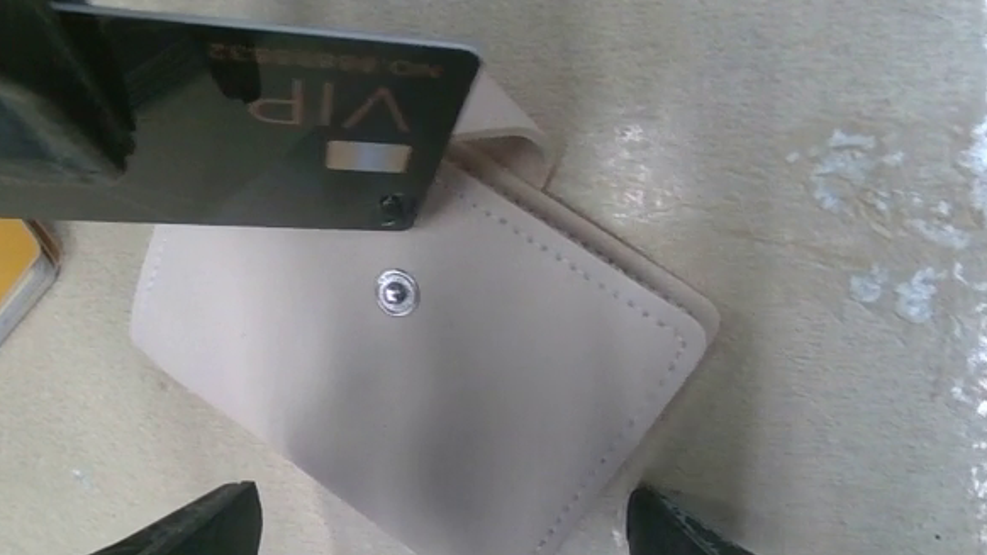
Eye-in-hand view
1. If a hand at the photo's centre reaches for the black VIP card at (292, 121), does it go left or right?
Left
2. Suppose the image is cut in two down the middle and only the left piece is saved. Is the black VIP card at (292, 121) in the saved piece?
Yes
